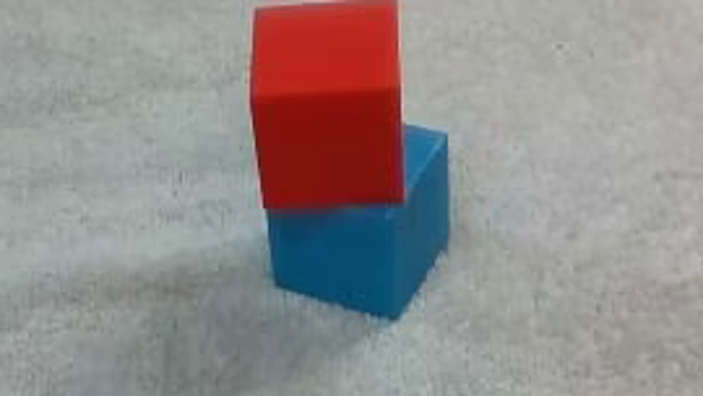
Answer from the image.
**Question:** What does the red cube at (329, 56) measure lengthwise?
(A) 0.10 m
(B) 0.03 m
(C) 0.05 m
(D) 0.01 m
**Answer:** C

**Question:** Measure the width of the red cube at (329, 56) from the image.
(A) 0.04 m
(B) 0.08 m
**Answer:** A

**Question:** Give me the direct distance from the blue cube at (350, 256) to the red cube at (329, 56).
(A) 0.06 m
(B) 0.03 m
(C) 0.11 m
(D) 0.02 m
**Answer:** A

